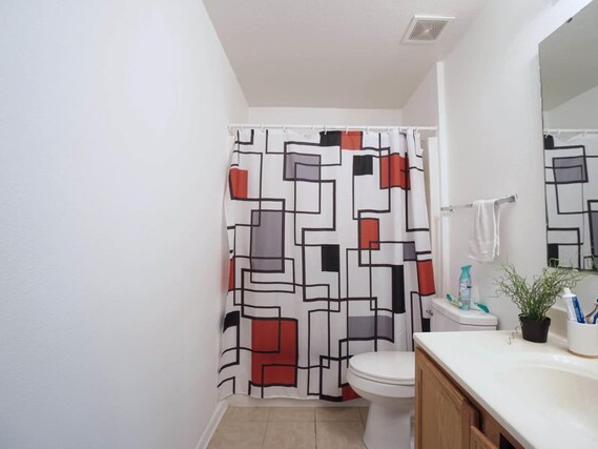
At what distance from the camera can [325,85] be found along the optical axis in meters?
2.09

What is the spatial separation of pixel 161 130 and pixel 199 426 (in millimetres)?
1468

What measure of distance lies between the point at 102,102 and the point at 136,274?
521 millimetres

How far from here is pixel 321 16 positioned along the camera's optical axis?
141cm

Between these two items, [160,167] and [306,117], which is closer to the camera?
[160,167]

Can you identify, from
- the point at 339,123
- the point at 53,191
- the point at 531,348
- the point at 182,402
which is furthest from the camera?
the point at 339,123

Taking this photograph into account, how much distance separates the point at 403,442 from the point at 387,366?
0.39 meters

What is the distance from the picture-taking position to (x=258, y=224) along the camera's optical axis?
178cm

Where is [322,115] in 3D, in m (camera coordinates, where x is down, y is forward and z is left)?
(-1.04, 2.49, -0.23)

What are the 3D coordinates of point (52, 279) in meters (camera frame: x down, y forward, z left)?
(0.12, 0.60, 0.55)

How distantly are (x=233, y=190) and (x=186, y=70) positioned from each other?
73cm

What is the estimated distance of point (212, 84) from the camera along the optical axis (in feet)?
5.13

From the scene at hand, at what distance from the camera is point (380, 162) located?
180 cm

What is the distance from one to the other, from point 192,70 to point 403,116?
1.90m

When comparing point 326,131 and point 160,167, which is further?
point 326,131

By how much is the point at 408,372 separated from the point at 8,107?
1.69 metres

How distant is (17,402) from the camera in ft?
1.76

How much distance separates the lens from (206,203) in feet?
4.98

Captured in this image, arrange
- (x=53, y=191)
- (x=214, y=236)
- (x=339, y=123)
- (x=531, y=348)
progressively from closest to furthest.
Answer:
(x=53, y=191) → (x=531, y=348) → (x=214, y=236) → (x=339, y=123)

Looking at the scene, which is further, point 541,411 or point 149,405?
point 149,405

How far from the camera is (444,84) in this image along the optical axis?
175 centimetres

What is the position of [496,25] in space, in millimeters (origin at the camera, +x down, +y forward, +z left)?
(-983, 1262, -980)

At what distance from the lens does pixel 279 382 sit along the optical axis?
69.0 inches
